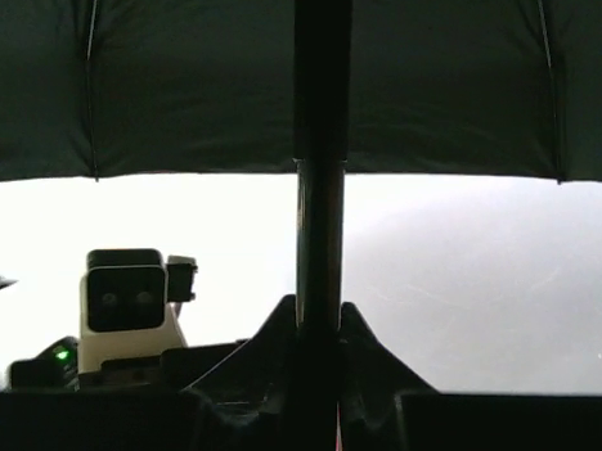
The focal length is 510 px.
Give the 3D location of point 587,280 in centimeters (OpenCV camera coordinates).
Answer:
(37.5, 7.2, 63.5)

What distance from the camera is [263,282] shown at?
667 mm

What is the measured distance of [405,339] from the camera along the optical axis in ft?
2.17

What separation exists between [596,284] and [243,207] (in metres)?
0.47

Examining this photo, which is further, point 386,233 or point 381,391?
point 386,233

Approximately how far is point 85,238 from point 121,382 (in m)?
0.47

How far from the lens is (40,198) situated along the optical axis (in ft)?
2.24

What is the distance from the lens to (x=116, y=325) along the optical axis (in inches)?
10.98

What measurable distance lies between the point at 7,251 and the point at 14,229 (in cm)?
3.3

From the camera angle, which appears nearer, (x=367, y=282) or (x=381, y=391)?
(x=381, y=391)

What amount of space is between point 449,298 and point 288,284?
0.697ft

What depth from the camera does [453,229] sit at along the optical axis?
638mm

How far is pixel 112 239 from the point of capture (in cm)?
68.0

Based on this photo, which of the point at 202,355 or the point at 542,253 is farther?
the point at 542,253

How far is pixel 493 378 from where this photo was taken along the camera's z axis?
2.165ft

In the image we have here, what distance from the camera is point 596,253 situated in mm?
629

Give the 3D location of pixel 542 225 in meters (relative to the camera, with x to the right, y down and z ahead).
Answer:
(0.310, 0.000, 0.629)
